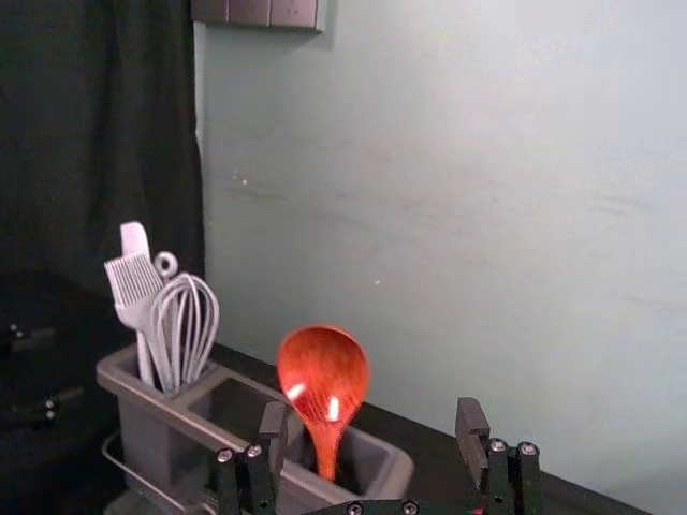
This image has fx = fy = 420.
[request] For this image, is point [363, 122] less than 13 inches away from the camera?
[reply] No
[request] What's the depth to the spoon at [323, 377]? A rough figure will do.
[reply] Around 11 inches.
[request] camera distance: point [181, 221] less than point [379, 193]?
[reply] No
[request] Estimate the distance between the camera and point [325, 106]. A rough figure will do.
[reply] It's roughly 30 inches from the lens.
[request] How far back from the lens is point [320, 277]? A rough figure will do.
[reply] Depth: 35 inches.
[request] Is point [254, 240] or point [425, 214] the nearer one?
[reply] Point [425, 214] is closer.
